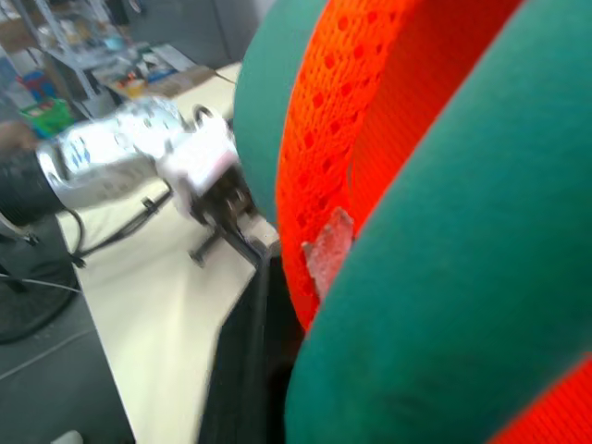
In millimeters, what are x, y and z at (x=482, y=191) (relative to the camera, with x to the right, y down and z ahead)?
(25, -4, 47)

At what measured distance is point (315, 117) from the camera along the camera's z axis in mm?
61

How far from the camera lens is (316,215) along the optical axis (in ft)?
0.208

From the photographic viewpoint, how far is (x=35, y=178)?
0.283 metres

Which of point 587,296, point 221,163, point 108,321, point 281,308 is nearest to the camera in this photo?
point 587,296

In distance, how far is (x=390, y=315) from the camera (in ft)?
0.171

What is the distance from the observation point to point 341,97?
62mm

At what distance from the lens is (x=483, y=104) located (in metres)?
0.049

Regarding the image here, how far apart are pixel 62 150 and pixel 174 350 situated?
18.2cm

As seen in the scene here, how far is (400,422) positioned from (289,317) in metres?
0.024

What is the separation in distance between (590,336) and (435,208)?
0.026 meters

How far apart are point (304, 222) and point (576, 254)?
0.038m

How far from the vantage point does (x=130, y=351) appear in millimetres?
287

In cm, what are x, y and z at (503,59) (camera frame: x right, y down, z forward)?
(2.9, -2.2, 4.9)

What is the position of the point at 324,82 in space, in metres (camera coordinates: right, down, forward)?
(0.006, -0.023, 0.061)

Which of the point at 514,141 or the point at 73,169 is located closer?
the point at 514,141

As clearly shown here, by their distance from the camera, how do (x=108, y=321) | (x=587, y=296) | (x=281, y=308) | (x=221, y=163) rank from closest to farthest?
1. (x=587, y=296)
2. (x=281, y=308)
3. (x=221, y=163)
4. (x=108, y=321)

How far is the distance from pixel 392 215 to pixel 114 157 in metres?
0.288

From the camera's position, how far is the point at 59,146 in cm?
29.1

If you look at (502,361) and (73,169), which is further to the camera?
(73,169)

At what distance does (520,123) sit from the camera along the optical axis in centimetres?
4.7

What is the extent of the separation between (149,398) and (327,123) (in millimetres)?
261

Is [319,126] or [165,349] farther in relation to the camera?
[165,349]
